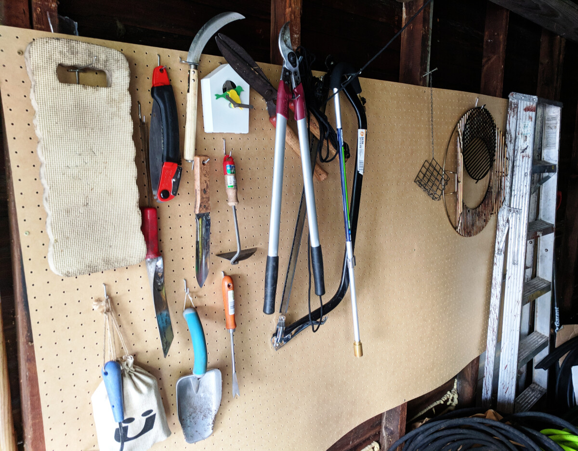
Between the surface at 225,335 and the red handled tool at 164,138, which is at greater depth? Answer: The surface at 225,335
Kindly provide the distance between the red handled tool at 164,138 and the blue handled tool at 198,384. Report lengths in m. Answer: About 0.598 m
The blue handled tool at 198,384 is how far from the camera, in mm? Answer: About 1022 mm
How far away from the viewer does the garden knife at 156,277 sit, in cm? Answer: About 93.5 cm
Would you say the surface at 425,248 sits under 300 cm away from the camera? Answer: Yes
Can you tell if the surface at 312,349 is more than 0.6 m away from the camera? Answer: Yes
